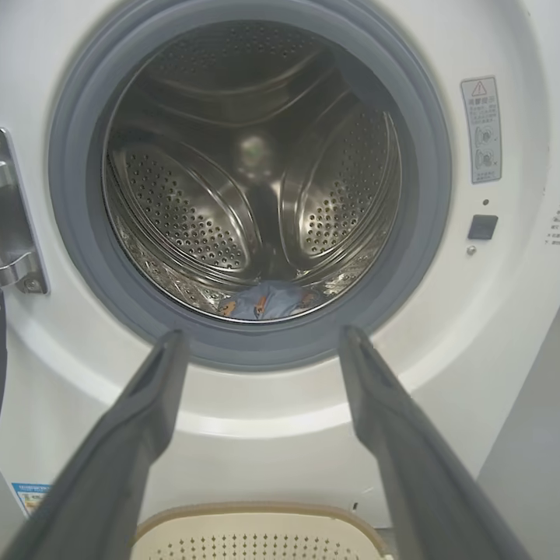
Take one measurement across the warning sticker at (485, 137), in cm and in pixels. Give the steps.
Real span ~ 8.0 cm
Edge pixels: (478, 77), (490, 180)
Apparent span = sqrt((490 - 478)**2 + (180 - 77)**2) = 104 px
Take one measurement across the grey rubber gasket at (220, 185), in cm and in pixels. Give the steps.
Real span ~ 31.3 cm
Edge pixels: (50, 185), (450, 185)
Apparent span = 450 - 50 = 400 px
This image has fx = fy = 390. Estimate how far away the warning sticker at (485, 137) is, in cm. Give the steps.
Depth = focal length * real span / apparent span = 390 * 8.0 / 104 = 30.0 cm
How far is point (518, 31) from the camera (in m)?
0.254
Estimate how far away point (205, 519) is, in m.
0.438
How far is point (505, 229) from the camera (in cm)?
33.1
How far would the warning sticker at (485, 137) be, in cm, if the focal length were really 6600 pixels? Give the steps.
Depth = focal length * real span / apparent span = 6600 * 8.0 / 104 = 507.7 cm
